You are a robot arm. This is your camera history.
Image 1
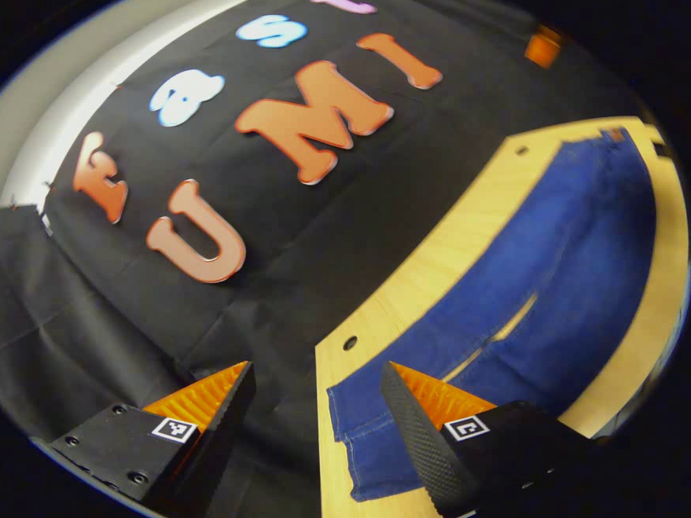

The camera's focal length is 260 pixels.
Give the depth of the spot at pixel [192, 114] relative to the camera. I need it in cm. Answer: 58.2
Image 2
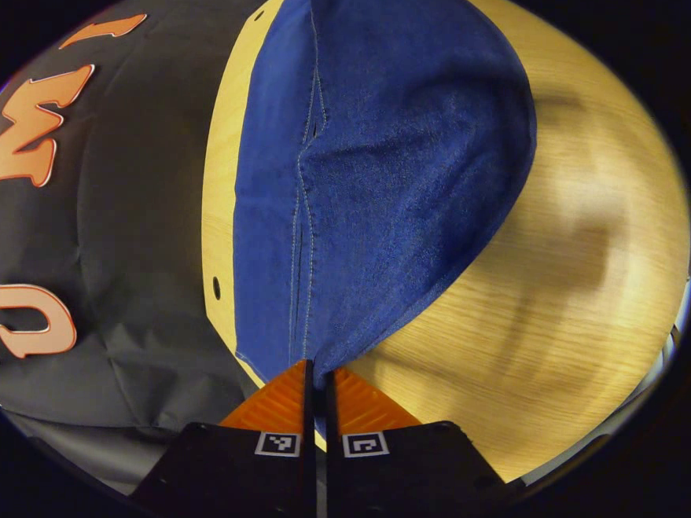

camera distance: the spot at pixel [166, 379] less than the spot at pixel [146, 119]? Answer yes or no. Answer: no
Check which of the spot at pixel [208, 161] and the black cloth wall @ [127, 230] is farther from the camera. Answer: spot at pixel [208, 161]
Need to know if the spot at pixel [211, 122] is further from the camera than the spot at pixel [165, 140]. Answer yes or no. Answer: yes
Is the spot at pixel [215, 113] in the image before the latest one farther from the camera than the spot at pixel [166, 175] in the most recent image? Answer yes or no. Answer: yes
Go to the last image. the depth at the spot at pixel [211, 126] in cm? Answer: 53.3
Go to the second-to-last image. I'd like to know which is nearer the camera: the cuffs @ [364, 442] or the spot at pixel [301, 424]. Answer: cuffs @ [364, 442]
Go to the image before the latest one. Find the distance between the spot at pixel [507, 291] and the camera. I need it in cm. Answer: 40.7
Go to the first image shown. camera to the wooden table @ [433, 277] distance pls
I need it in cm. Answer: 66.6
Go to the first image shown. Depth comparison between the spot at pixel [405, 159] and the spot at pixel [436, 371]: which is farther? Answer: spot at pixel [405, 159]
